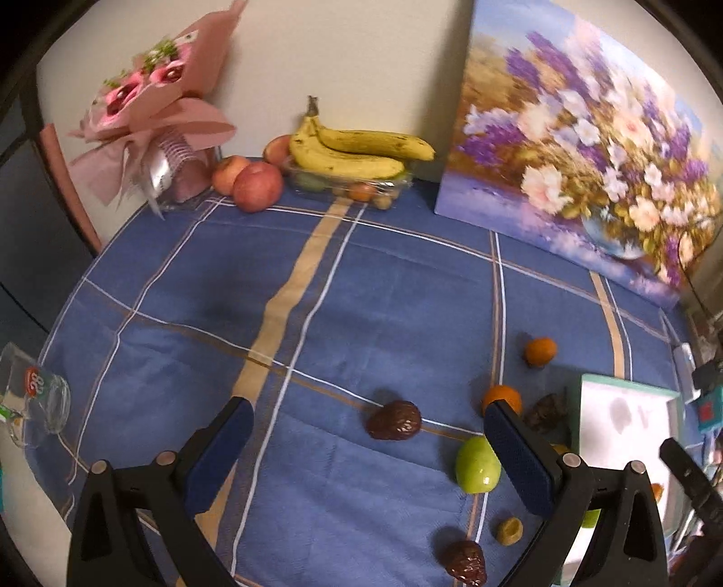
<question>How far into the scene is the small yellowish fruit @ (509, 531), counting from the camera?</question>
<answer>~15.9 cm</answer>
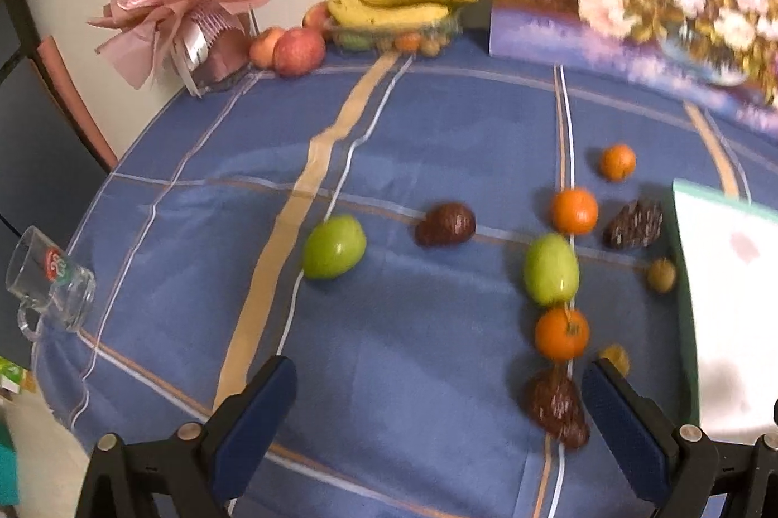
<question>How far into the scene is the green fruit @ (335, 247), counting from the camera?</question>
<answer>~22.7 cm</answer>
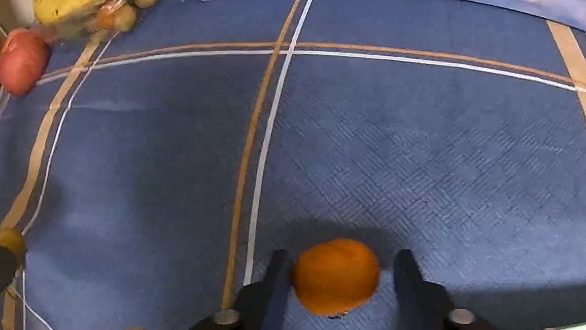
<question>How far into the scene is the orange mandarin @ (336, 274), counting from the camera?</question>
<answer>~10.9 cm</answer>
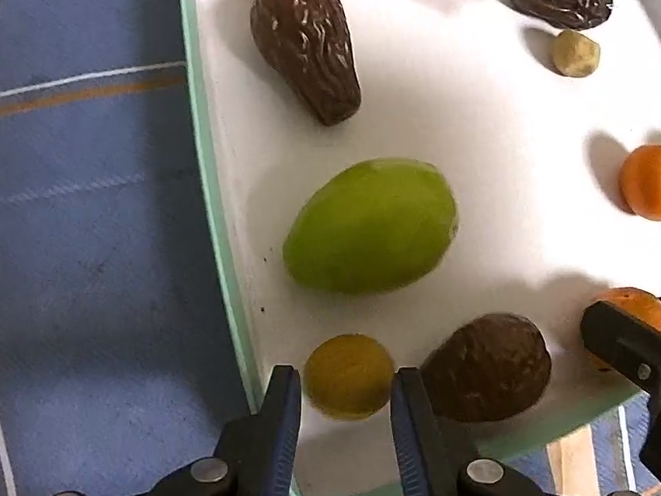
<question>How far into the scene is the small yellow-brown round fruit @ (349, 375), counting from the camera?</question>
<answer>~12.1 cm</answer>
